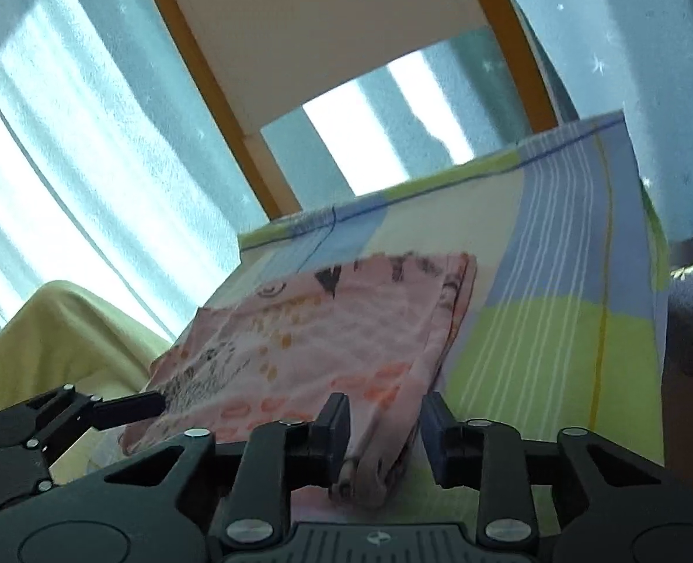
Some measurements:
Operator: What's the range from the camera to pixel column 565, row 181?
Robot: 30.0 centimeters
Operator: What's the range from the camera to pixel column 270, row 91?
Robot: 46.6 centimeters
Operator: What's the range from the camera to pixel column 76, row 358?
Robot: 65.0 centimeters
